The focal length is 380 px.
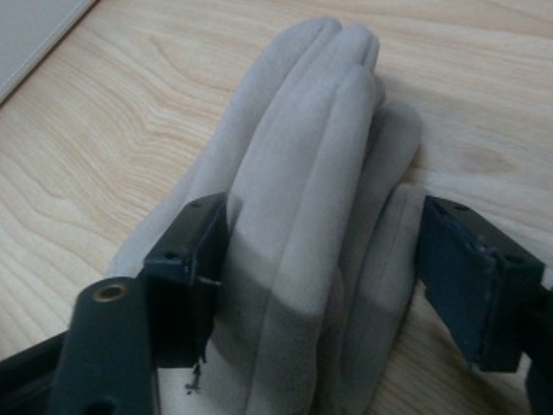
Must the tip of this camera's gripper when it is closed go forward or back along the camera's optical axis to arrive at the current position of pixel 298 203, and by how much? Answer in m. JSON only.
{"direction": "back", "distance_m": 0.028}

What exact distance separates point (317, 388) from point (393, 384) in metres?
0.023

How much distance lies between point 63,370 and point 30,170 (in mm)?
183

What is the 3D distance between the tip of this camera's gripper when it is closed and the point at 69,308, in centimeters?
10.6

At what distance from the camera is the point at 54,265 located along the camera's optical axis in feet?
0.534

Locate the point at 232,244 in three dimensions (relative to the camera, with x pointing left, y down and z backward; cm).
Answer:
(1.0, 0.9, -8.8)

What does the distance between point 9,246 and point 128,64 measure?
0.359 feet

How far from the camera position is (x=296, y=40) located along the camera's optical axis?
0.113 m

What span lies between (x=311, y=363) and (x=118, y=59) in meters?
0.200

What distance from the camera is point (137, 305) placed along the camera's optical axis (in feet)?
0.203

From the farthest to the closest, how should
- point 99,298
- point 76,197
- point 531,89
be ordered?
1. point 76,197
2. point 531,89
3. point 99,298

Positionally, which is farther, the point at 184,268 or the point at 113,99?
the point at 113,99

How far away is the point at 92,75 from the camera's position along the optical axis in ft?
0.700

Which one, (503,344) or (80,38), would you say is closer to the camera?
(503,344)

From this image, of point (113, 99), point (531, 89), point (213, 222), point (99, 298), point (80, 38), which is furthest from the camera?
point (80, 38)

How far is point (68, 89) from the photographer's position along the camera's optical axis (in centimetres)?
21.6

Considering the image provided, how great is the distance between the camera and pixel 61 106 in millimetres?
211

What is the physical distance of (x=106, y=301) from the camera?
0.063 metres

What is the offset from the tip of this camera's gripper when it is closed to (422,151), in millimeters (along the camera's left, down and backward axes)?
(-37, -27, -11)

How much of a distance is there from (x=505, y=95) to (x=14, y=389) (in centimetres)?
14.9

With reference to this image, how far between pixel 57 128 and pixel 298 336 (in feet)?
0.619

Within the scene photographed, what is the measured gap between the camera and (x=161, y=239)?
7.6 cm

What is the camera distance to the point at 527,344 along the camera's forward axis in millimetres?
64

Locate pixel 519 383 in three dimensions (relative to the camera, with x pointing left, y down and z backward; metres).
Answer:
(-0.057, 0.041, -0.086)

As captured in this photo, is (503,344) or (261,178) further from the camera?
(261,178)

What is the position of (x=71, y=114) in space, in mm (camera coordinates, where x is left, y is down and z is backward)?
(110, -50, -204)

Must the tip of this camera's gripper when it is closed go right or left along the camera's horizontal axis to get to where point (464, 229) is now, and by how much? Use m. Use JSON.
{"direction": "right", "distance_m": 0.027}
